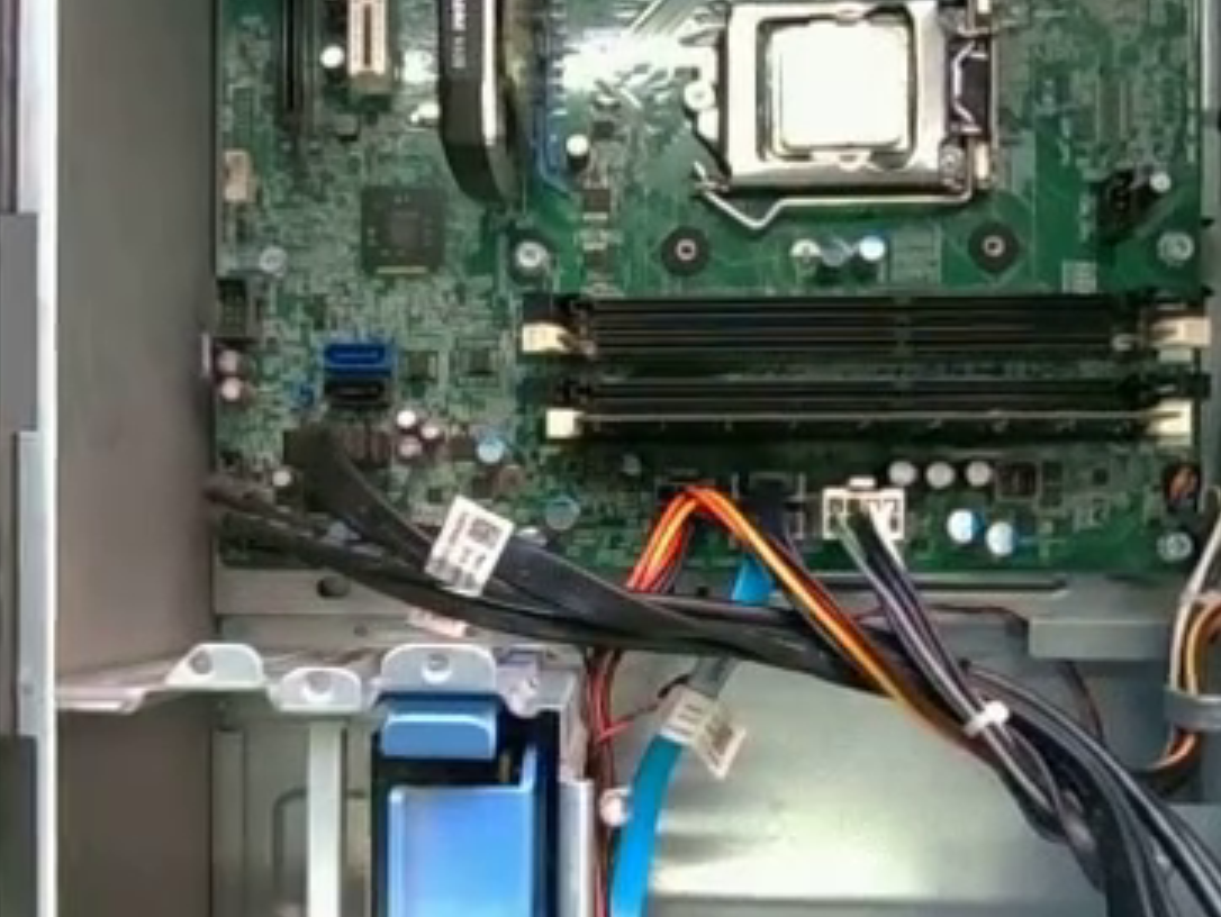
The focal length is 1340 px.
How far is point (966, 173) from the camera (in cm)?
32.7
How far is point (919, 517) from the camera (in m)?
0.328
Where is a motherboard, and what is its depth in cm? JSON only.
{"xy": [713, 119], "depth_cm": 33.4}
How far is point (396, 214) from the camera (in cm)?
34.2
